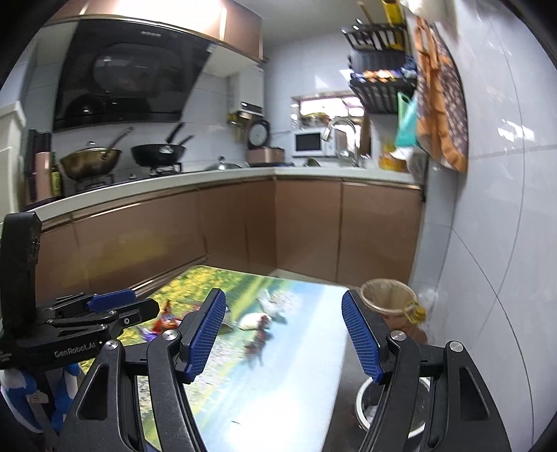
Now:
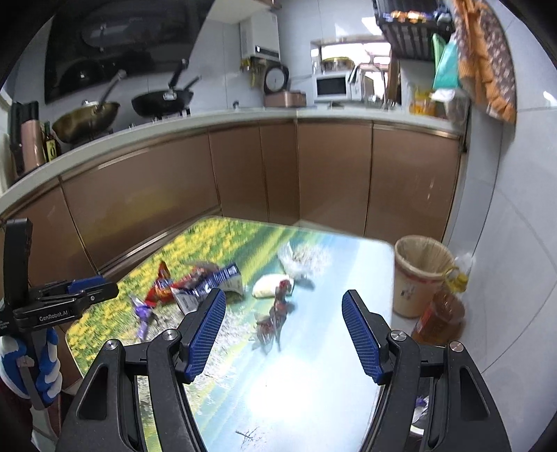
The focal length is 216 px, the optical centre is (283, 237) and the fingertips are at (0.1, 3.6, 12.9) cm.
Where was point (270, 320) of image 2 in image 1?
[254, 344]
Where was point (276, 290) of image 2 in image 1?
[258, 323]
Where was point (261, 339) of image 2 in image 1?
[248, 357]
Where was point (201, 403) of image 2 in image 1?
[203, 403]
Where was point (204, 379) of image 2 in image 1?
[205, 386]
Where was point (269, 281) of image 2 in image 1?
[252, 318]
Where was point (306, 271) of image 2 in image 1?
[280, 310]
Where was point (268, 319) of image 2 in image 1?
[253, 343]
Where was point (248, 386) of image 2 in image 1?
[240, 390]
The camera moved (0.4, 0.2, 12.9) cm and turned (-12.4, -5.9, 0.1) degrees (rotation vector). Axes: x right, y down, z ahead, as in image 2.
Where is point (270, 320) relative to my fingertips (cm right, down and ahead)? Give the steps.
Match in image 1: (254, 344)
Lens distortion: too large to triangulate
Estimated depth ≈ 31.3 cm
Right of the camera ≈ -1.9 cm
Down from the camera ≈ 12.9 cm
Offset = (right, down, depth) - fingertips = (-1.9, 12.9, 31.3) - (0.1, 3.6, 12.9) = (-2.0, 9.3, 18.4) cm
If I closed now, would that point be between the fingertips? no
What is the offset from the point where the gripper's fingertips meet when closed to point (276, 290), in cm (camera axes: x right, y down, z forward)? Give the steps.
Match in image 1: (258, 323)
Lens distortion: too large to triangulate
Estimated depth ≈ 33.9 cm
Right of the camera ≈ -1.1 cm
Down from the camera ≈ 8.6 cm
Offset = (right, down, depth) - fingertips = (-1.1, 8.6, 33.9) - (0.1, 3.6, 12.9) = (-1.2, 5.0, 21.0) cm
If I closed now, would that point be between the fingertips? no
